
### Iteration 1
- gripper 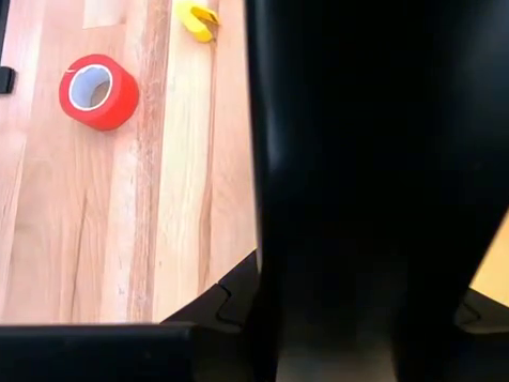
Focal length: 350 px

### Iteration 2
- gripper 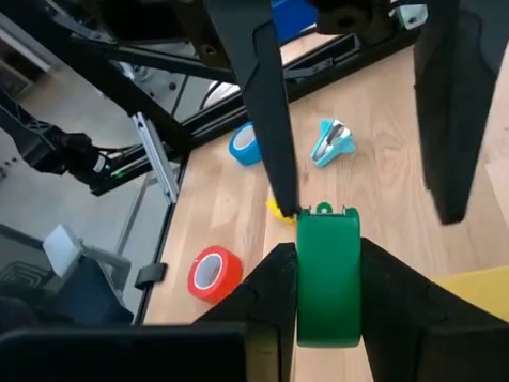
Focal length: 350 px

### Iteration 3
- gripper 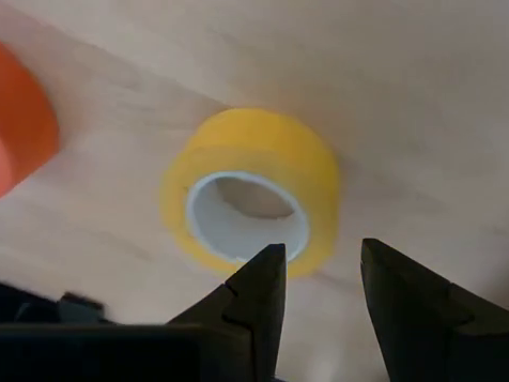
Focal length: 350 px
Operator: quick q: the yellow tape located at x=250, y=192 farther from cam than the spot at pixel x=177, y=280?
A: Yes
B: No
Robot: B
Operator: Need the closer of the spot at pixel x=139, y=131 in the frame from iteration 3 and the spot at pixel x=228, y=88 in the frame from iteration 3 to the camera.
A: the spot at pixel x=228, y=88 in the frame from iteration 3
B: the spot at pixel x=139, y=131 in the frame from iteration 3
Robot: A
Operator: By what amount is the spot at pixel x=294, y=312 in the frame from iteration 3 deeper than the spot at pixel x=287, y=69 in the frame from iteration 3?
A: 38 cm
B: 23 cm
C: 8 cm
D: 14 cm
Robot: C
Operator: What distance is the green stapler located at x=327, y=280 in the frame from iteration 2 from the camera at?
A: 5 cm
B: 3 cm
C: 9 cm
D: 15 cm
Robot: C
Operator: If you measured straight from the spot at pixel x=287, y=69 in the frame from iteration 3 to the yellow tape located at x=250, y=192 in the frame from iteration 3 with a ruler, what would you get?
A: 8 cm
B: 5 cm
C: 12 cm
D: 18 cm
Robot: B
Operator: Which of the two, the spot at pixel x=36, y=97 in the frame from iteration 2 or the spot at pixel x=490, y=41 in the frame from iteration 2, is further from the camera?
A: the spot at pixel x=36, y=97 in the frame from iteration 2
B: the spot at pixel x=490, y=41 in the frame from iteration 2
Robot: A
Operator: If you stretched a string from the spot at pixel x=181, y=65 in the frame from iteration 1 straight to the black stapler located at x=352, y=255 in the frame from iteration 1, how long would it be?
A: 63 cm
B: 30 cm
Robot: B
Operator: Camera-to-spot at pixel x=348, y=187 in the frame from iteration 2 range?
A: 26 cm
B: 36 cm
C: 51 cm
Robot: B
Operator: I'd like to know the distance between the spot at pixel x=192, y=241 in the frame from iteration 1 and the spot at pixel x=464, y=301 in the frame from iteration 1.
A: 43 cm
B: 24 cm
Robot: B
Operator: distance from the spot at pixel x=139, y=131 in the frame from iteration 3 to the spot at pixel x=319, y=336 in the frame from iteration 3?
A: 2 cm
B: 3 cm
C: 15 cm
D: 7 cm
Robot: C
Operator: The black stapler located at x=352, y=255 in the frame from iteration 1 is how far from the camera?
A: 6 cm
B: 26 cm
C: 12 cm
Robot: A
